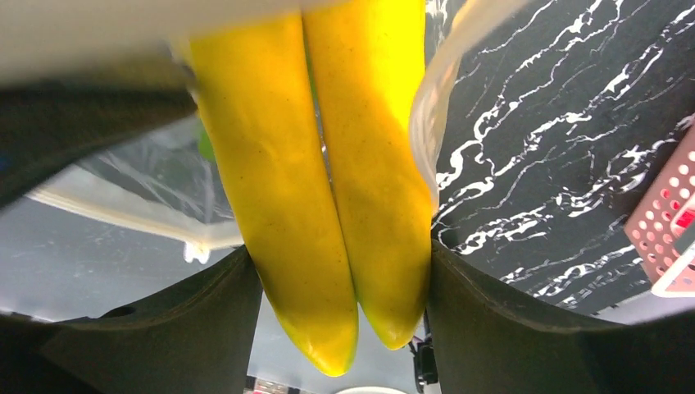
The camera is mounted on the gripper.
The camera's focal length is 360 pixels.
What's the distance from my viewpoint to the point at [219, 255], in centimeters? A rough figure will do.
Its depth is about 46 cm.

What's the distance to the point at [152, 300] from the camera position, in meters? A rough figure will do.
Roughly 0.08 m.

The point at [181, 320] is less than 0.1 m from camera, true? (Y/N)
Y.

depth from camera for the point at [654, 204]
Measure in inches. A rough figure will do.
Estimated at 13 in.

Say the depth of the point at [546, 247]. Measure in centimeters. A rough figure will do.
Roughly 43 cm.

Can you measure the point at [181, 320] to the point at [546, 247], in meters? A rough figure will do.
0.45 m or so.

